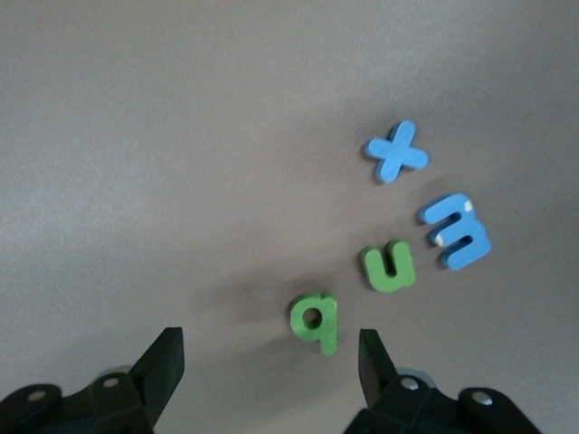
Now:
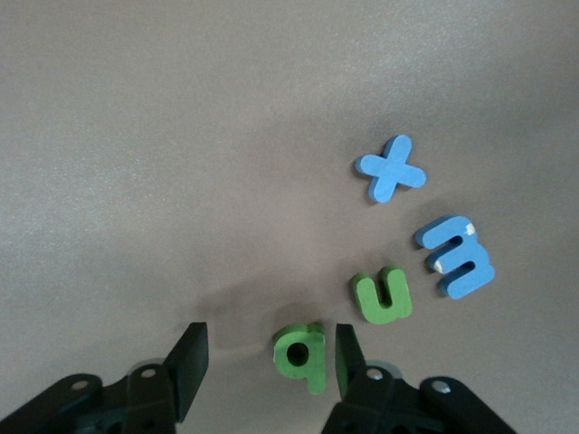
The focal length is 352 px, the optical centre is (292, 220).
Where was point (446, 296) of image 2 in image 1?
[446, 267]
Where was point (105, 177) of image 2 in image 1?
[142, 160]
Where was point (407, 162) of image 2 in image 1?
[411, 145]
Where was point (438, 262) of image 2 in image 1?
[439, 236]
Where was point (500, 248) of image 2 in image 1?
[496, 224]
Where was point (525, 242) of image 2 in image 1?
[519, 219]
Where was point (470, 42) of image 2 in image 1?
[469, 36]
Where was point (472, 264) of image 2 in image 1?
[470, 238]
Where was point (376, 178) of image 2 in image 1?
[383, 160]
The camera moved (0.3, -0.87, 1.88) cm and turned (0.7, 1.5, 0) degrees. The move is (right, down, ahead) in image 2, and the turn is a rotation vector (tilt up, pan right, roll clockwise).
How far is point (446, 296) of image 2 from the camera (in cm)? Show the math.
Match in image 1: (446, 267)
Lens distortion: small
Corrected for the turn = (446, 267) rotated by (-0.7, -1.5, 0) degrees = (435, 271)
Shift in y = 271 − 296 = -25 px
Pixels from centre = 271 − 220 = 51 px
Depth = (focal length × move down − pixels from centre × move ahead) ÷ shift = (352 × (-0.87) − 51 × 1.88) ÷ (-25) = (-306.24 − 95.88) ÷ (-25) = -402.12 ÷ (-25) = 16.1 cm
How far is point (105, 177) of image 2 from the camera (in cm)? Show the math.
Match in image 1: (142, 160)
Lens distortion: small
Corrected for the turn = (142, 160) rotated by (-0.7, -1.5, 0) degrees = (131, 164)
Shift in x = 131 − 105 = 26 px
Pixels from centre = 131 − 292 = -161 px
Depth = (focal length × move right − pixels from centre × move ahead) ÷ shift = (352 × 0.3 − (-161) × 1.88) ÷ 26 = (105.6 − (-302.68)) ÷ 26 = 408.28 ÷ 26 = 15.7 cm
